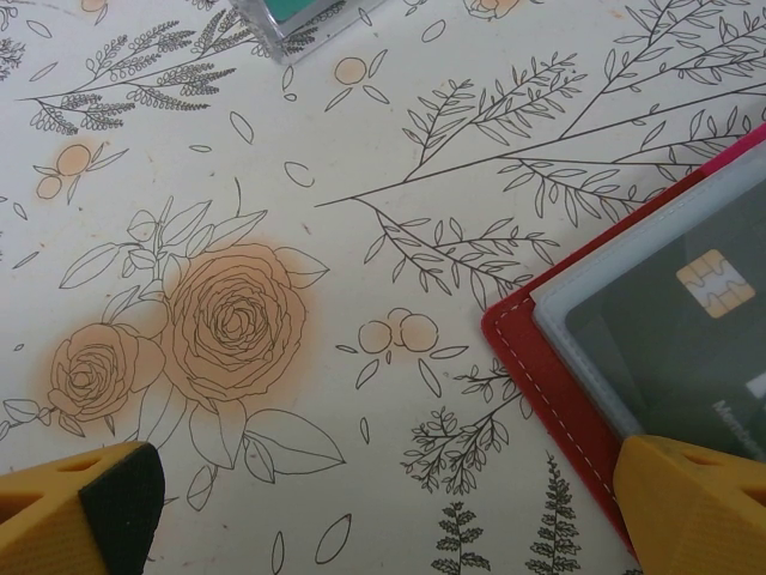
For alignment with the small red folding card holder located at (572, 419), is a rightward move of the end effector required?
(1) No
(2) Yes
2
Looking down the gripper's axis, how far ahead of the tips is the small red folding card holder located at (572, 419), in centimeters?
0.8 cm
